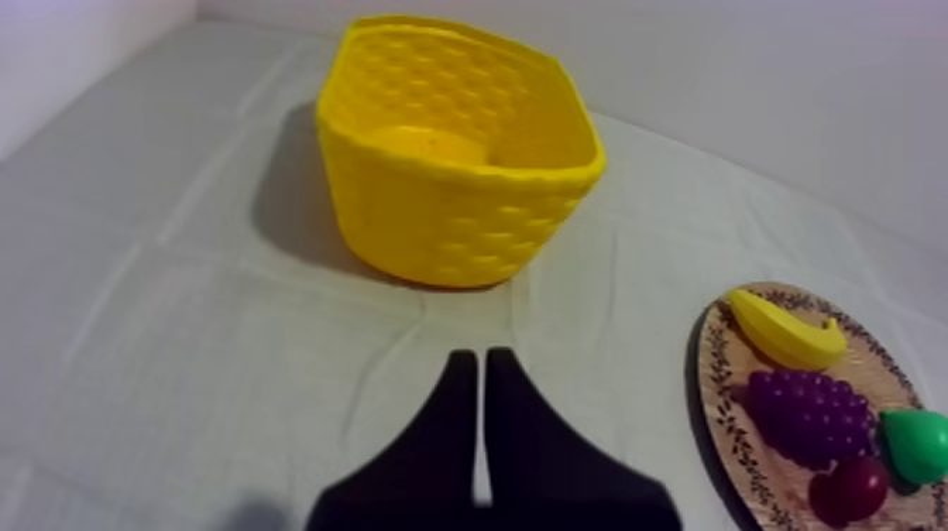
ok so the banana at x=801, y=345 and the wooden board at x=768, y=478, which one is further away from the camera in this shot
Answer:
It's the banana.
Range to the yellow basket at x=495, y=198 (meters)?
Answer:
Close to 0.316 m.
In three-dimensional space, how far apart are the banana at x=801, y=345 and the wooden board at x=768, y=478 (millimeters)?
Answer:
Looks like 135 mm.
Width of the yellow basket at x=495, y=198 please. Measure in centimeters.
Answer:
Looks like 17.1 cm.
